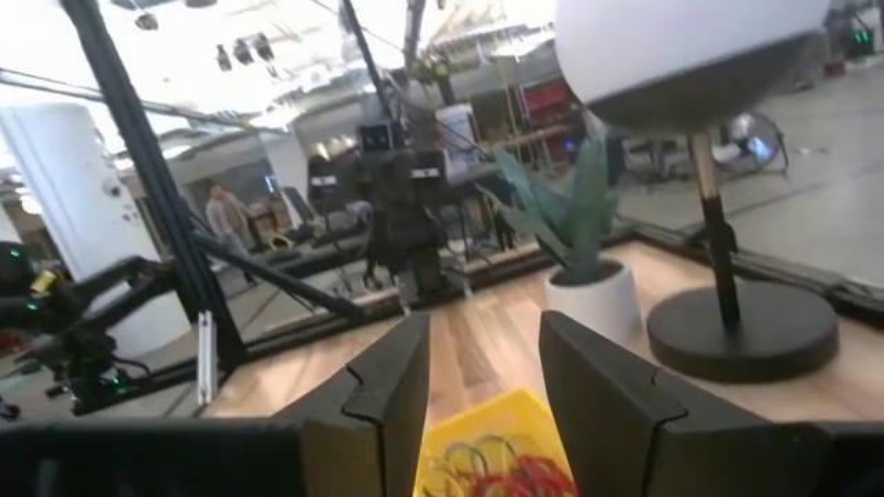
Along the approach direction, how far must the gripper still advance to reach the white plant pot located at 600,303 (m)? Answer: Approximately 0.331 m.
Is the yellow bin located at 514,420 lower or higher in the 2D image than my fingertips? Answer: Lower.
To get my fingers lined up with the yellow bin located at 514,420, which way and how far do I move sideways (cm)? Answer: Right 4.4 cm.
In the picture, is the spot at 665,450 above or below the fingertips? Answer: Below.
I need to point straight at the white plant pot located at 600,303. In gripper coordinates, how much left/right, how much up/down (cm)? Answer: Right 15.3 cm / down 16.1 cm.
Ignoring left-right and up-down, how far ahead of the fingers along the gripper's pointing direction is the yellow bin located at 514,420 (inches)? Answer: Approximately 7.5 in.
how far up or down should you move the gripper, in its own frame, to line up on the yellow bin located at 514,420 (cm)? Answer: Down 19.3 cm.
